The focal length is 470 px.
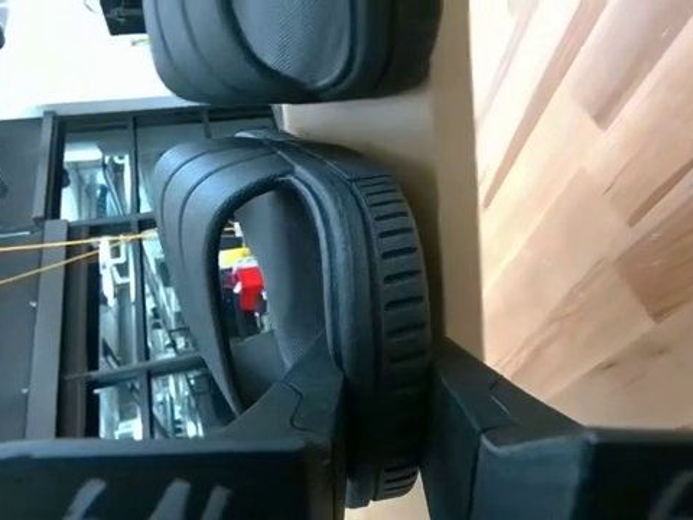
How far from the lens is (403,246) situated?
0.09 meters

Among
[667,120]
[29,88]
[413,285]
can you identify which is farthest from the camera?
[29,88]

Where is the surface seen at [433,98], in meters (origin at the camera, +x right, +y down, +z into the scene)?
(0.021, -0.039, 0.115)

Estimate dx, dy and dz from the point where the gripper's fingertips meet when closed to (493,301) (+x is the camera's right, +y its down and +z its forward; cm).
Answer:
(10.9, 1.4, 27.1)

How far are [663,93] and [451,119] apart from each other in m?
0.16

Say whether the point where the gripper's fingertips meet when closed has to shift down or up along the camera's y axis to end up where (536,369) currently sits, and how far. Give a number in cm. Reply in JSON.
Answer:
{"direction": "down", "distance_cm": 5.9}

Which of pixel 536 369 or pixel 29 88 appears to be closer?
pixel 536 369

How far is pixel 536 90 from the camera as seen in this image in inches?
11.70

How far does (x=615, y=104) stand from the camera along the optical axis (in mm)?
242

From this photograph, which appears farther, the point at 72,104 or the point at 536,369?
the point at 72,104

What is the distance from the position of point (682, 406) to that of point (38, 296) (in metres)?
4.23

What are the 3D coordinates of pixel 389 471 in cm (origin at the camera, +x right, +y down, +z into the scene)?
(0.8, 4.0, 8.9)

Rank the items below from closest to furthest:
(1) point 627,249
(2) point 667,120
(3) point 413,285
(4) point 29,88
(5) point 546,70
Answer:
(3) point 413,285 < (2) point 667,120 < (1) point 627,249 < (5) point 546,70 < (4) point 29,88

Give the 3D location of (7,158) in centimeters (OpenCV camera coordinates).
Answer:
(-290.1, -87.1, 393.6)

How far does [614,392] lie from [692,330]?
67 mm

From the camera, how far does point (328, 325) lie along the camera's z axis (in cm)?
8.8

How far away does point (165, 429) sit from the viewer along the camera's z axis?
361.1cm

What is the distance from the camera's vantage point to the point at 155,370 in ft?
12.01

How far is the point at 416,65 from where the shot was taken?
4.32 inches

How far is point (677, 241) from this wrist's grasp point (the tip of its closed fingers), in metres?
0.19

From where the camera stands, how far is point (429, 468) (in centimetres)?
8.3

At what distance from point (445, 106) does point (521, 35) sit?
0.23 meters

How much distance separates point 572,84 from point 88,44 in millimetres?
4837

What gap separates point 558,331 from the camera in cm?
31.1

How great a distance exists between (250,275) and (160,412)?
5.595 ft

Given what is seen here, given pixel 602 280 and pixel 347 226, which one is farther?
pixel 602 280

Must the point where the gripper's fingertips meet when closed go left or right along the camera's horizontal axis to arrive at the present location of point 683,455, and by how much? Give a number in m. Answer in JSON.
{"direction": "right", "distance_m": 0.017}
